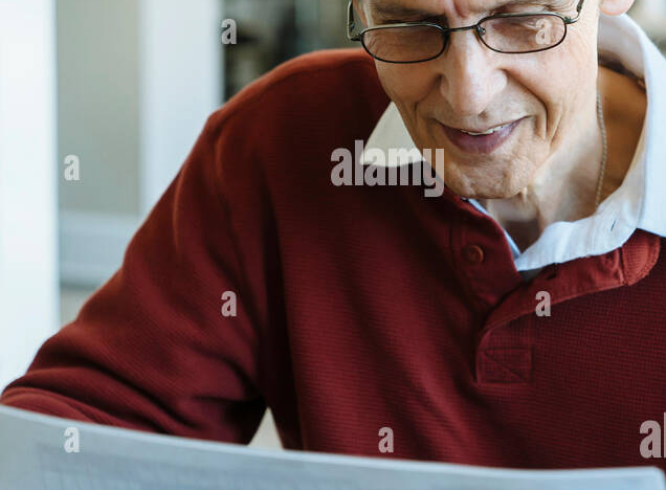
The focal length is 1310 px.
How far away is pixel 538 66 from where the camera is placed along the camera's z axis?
3.17ft

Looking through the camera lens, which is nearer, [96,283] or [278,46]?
[96,283]

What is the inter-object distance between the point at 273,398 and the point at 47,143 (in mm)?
1285

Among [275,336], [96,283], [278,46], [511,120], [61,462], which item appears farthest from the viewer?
[278,46]

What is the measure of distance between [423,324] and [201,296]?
204 millimetres

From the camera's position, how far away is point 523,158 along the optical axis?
3.27 ft

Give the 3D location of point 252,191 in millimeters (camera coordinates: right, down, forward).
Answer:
(-72, -48, 1181)

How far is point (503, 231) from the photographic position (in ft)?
3.45

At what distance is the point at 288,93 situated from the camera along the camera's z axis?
1.24 m

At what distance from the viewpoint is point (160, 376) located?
3.72 feet

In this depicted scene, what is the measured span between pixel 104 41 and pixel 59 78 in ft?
0.65

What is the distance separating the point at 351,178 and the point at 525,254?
192mm

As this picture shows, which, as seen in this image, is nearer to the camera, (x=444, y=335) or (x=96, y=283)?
(x=444, y=335)

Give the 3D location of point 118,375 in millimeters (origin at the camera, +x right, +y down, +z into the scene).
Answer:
(-183, 111, 1133)

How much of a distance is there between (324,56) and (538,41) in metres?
0.36

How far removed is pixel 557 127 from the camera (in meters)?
1.01

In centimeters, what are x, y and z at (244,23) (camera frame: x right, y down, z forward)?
(-36, -90, 534)

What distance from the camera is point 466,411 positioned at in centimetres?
107

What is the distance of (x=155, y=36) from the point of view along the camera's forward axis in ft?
13.1

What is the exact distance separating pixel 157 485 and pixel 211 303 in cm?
44

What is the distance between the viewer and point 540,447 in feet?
3.44

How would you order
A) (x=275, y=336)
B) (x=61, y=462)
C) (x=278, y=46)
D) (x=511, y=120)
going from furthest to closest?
1. (x=278, y=46)
2. (x=275, y=336)
3. (x=511, y=120)
4. (x=61, y=462)

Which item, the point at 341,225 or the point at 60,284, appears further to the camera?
the point at 60,284
